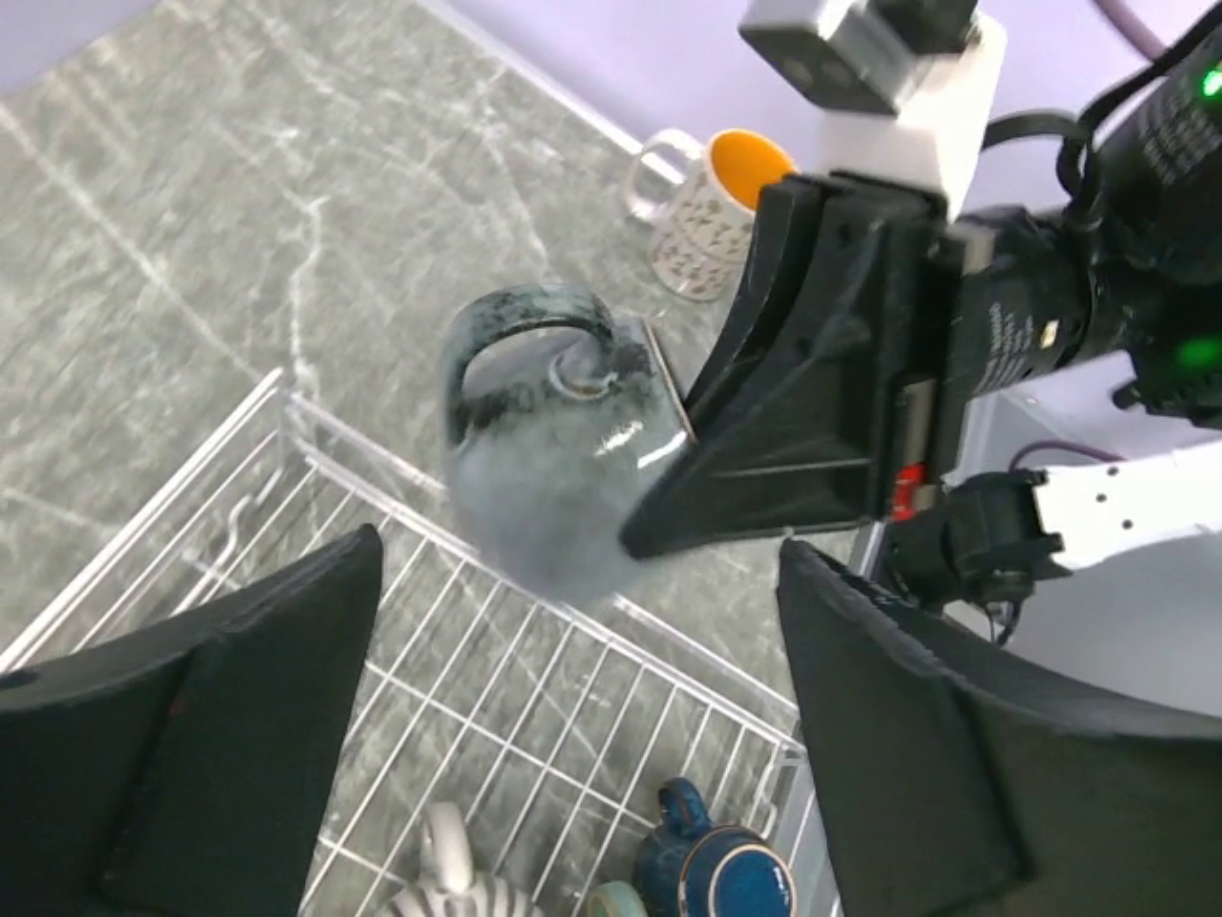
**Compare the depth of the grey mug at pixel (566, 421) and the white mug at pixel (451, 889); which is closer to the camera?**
The grey mug

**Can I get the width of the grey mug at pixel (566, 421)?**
7.6 cm

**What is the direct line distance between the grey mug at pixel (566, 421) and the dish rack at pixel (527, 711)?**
31.5 cm

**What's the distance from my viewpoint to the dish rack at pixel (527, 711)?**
48.2 cm

